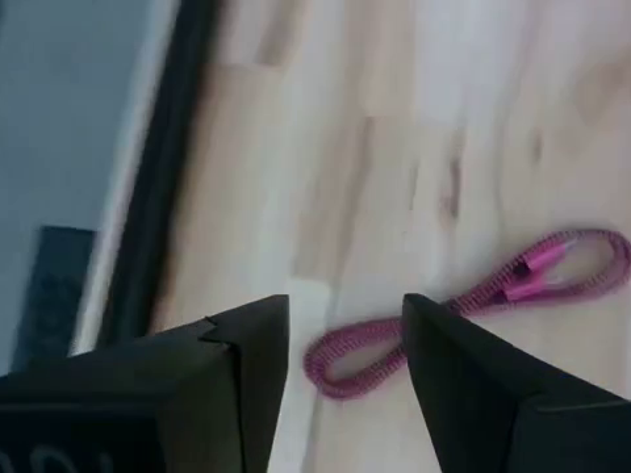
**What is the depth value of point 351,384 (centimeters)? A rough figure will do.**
20 centimeters

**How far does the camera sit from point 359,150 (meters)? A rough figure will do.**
0.21 meters

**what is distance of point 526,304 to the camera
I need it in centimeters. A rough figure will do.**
19 centimeters

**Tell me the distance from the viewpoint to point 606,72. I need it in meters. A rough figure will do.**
0.20 meters

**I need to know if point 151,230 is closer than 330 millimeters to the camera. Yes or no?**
Yes

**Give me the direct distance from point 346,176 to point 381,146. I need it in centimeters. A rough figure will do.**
2 centimeters

